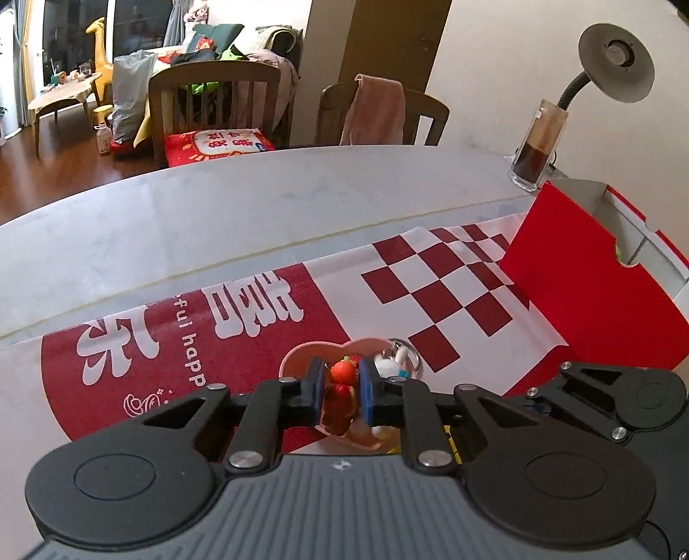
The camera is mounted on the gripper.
<question>how far apart pixel <371, 199> and pixel <447, 356>
I need it in m.</question>
<answer>0.197 m</answer>
<question>How far is pixel <408, 265> from me, looking through this camera in m?</question>
<answer>0.267 m</answer>
<question>Work out which of pixel <318, 149> and pixel <430, 41> is closer to the camera.</question>
<answer>Pixel <318, 149></answer>
<question>What's the range from the camera to pixel <371, 199> in m?</question>
<answer>0.342 m</answer>
<question>Where along the depth axis is pixel <447, 356>, counting from the camera in m?</question>
<answer>0.214 m</answer>
